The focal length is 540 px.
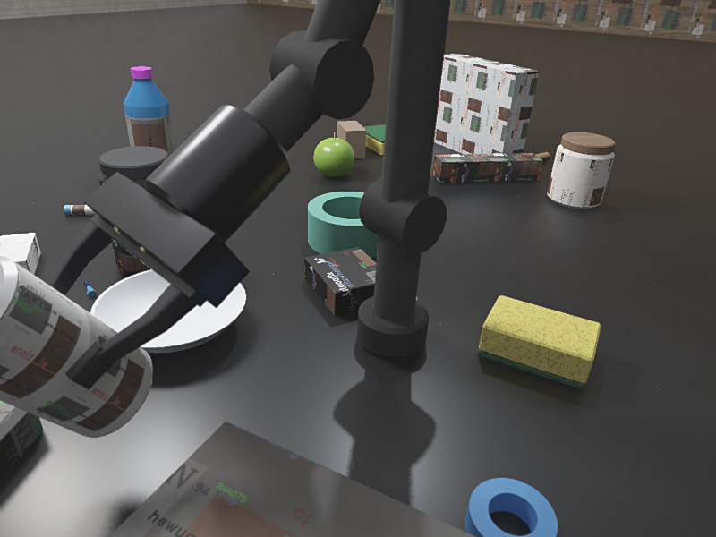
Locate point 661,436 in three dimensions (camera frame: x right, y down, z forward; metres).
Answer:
(0.251, 0.139, 0.445)

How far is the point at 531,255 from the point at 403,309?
11.38 inches

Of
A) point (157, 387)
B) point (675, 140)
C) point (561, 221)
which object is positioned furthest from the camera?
point (675, 140)

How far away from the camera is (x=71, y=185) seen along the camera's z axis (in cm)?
86.4

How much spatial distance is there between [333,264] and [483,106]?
56.9 cm

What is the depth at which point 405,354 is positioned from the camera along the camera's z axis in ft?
1.689

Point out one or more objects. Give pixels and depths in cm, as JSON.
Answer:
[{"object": "box", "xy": [484, 106], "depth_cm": 101.6}, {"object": "bottle", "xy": [148, 113], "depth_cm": 84.6}]

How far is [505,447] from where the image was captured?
42.8 centimetres

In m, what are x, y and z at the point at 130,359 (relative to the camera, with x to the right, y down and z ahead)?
(-0.146, 0.058, 0.346)

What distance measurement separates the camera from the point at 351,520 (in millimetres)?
287

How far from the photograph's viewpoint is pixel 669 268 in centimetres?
70.1

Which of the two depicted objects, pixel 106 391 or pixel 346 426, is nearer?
pixel 106 391

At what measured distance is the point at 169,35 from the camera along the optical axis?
8.206 feet

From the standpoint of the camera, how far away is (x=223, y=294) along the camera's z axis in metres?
0.328

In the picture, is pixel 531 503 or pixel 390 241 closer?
pixel 531 503

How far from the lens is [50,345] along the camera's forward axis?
0.955 feet

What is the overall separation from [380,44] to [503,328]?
230.9cm

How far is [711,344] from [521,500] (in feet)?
1.086
